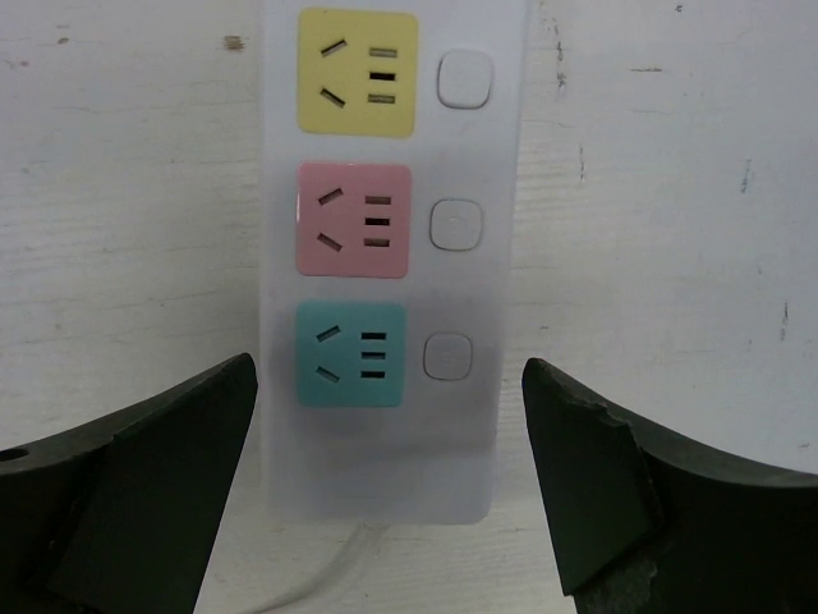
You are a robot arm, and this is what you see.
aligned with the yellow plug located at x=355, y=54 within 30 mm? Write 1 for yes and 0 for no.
0
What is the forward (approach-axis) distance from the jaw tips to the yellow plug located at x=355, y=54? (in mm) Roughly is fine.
approximately 66 mm
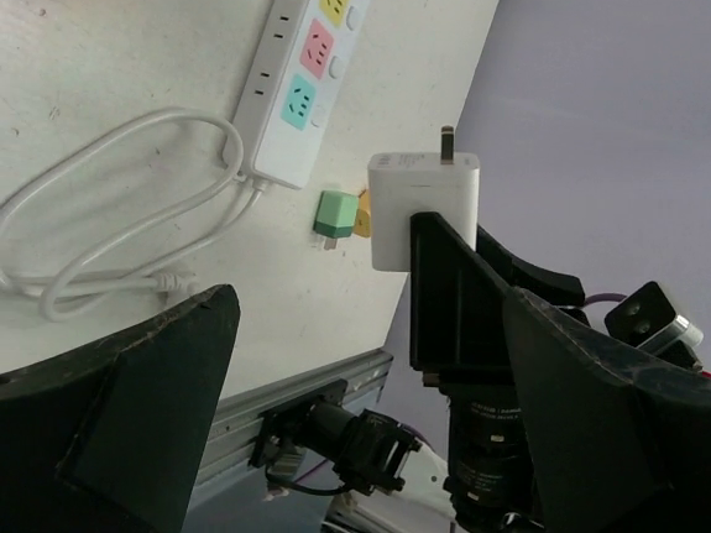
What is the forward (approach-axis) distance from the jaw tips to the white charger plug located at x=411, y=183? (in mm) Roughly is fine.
approximately 87 mm
